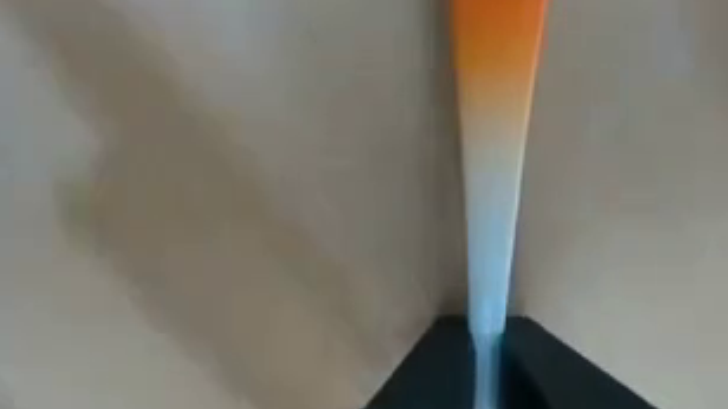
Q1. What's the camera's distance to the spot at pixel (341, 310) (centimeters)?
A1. The camera is 11 centimeters from the spot at pixel (341, 310).

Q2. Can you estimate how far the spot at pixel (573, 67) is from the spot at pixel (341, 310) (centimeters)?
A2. About 5 centimeters, straight-line.

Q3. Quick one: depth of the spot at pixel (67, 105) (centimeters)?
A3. Looks like 10 centimeters.

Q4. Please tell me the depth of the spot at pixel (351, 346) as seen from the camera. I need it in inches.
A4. Roughly 5 inches from the viewpoint.

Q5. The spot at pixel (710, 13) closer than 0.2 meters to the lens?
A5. yes

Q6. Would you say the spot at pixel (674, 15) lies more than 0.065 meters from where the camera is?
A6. yes

